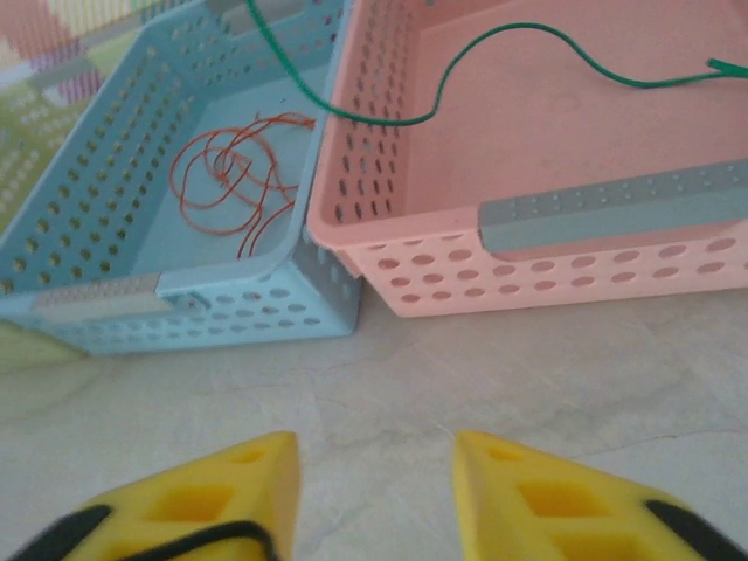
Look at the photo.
so is the grey handle strip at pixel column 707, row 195 within 8 cm of the fingertips in a straight line or what?
Answer: No.
Relative to the blue basket at pixel column 63, row 260, tell me if the pink basket at pixel column 528, row 125 is right or left in the image.
Answer: Right.
If the robot picked up the blue basket at pixel column 63, row 260, which way would it have to carry it in the image to reach the pink basket at pixel column 528, row 125, down or up?
Answer: Up.
If the gripper moves 26 cm straight forward, do its fingertips undershoot the position level with the blue basket at pixel column 63, row 260?
Answer: No.
So to get the pink basket at pixel column 528, row 125 to the grey handle strip, are we moving it closer to the camera or farther from the camera?
Answer: Closer.
